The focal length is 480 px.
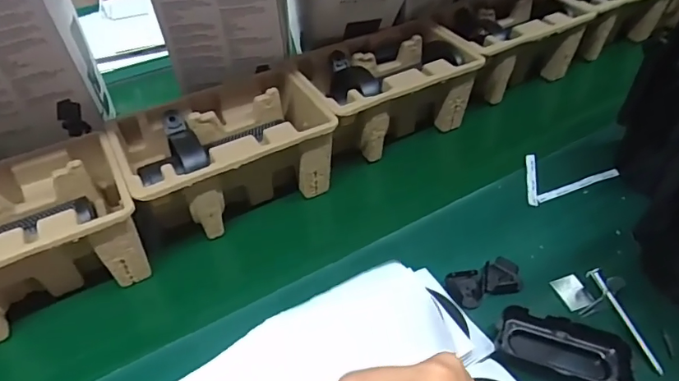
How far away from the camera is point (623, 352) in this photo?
1.369ft

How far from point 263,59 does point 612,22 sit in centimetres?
56.9

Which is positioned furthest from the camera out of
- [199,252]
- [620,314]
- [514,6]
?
[514,6]

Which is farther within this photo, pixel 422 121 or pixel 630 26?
pixel 630 26

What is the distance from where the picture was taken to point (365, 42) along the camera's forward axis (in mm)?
679

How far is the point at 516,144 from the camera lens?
743 millimetres

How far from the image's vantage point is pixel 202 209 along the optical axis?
51.4 cm

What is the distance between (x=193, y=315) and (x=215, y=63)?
32.2 cm

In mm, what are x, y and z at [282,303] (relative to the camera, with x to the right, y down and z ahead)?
(-57, 113, 480)

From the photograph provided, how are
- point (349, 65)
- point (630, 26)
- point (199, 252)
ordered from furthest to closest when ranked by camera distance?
point (630, 26), point (349, 65), point (199, 252)

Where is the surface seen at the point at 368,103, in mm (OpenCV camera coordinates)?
(34, -100, 554)

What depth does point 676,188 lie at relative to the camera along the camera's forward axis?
1.423 feet

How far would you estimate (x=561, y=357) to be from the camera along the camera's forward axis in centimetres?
43.5

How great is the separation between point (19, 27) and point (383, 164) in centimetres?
45.2

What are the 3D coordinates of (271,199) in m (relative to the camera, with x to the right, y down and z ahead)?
(-0.084, 0.011, 0.597)

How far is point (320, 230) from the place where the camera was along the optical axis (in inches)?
24.37

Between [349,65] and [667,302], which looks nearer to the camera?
[667,302]

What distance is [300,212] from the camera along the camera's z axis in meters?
0.610

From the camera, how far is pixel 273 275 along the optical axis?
592 mm

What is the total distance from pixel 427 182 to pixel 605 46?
0.450 metres

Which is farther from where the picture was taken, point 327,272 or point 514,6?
point 514,6

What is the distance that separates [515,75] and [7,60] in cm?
70.4

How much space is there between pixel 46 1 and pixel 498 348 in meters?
0.595
